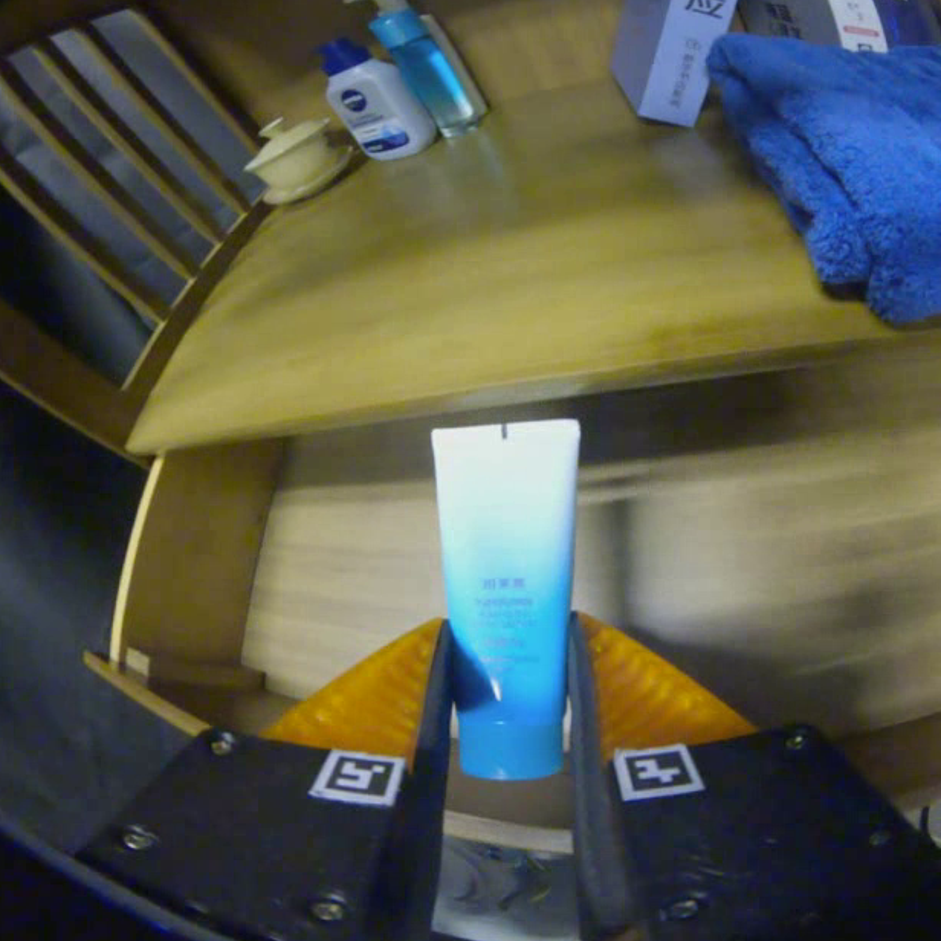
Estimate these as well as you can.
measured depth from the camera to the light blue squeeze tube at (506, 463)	12.4 centimetres
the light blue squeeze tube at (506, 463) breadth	3.3 centimetres
